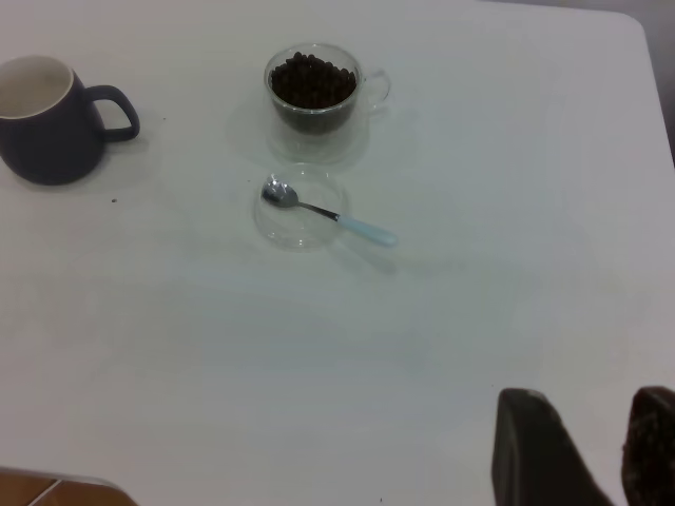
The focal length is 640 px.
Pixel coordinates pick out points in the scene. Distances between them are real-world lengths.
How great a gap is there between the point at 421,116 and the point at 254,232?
209 millimetres

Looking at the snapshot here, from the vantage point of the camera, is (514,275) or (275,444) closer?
(275,444)

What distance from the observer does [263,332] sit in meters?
0.51

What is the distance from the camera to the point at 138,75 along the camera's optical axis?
0.67 metres

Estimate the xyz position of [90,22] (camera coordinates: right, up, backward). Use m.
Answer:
(-0.265, 0.260, -0.711)

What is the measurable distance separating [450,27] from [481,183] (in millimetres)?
216

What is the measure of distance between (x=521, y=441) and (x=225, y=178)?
521mm

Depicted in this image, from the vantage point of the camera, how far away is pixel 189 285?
21.08 inches

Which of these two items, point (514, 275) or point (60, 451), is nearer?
point (60, 451)

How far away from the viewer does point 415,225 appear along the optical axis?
1.861ft

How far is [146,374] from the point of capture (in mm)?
493

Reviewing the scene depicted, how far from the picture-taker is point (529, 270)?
542 millimetres

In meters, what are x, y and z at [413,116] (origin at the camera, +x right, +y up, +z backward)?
(0.081, 0.141, -0.637)

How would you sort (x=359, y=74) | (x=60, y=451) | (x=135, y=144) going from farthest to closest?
(x=135, y=144)
(x=359, y=74)
(x=60, y=451)

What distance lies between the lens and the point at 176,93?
65.4 cm

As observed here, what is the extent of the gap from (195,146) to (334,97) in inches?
5.80

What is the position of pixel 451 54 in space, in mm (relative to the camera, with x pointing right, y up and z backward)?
(127, 217, -684)

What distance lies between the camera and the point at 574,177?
0.59 meters

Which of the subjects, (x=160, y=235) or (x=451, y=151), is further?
(x=451, y=151)

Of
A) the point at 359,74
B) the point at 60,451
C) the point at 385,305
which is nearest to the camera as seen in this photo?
the point at 60,451

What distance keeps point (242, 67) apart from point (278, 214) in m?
0.19

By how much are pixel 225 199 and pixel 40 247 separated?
6.36 inches

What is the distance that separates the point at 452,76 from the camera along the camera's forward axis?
2.183ft
